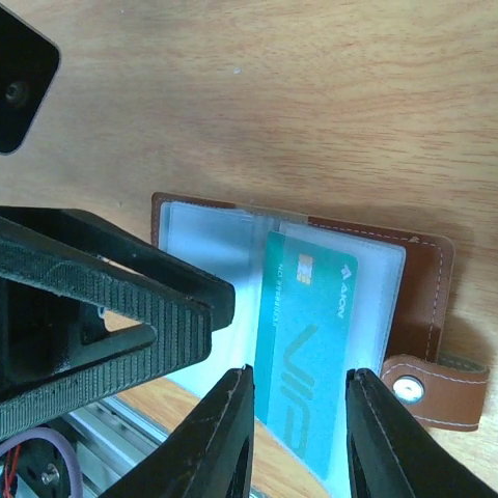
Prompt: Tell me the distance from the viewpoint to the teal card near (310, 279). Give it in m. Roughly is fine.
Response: Roughly 0.15 m.

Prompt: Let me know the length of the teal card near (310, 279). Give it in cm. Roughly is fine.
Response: Around 8 cm long.

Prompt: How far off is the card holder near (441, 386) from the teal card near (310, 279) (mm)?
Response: They're about 57 mm apart.

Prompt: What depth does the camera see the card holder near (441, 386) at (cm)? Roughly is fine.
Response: Maybe 13 cm.

